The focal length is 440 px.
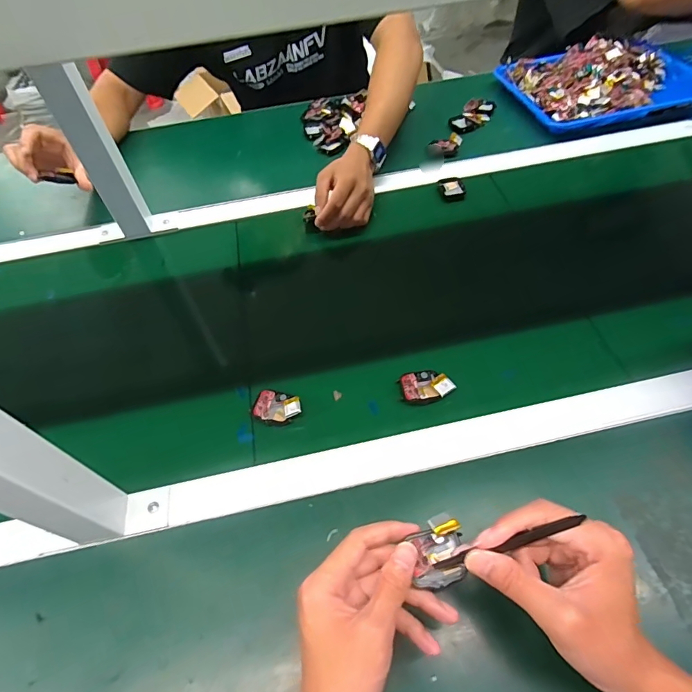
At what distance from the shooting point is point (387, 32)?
2.299ft

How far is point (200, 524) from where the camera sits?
0.406m

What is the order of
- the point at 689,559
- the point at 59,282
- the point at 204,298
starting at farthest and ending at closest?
1. the point at 204,298
2. the point at 59,282
3. the point at 689,559

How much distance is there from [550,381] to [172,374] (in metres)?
0.573

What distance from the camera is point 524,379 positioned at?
19.20 inches

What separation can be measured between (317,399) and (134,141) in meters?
0.712

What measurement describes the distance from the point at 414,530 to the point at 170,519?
0.758 ft

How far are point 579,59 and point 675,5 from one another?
0.531 feet

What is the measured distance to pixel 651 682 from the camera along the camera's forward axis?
26.2 centimetres

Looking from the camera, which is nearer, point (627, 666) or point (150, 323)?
point (627, 666)

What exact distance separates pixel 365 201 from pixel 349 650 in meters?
0.526

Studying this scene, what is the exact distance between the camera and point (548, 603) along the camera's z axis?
10.65 inches

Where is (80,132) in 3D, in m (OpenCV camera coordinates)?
(-0.321, -0.258, 0.530)

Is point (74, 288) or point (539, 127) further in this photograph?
point (539, 127)

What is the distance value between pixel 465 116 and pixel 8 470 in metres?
0.813

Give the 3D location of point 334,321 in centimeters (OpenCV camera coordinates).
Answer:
(-3.1, -6.7, 119.2)

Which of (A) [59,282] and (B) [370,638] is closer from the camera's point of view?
(B) [370,638]

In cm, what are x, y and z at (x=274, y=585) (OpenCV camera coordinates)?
(-6.2, 20.8, 38.0)

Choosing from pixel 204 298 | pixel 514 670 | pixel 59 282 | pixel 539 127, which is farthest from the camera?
pixel 204 298

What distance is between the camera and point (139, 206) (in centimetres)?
63.2

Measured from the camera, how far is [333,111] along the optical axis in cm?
80.5

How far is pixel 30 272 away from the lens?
646mm

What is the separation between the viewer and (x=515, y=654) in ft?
1.121
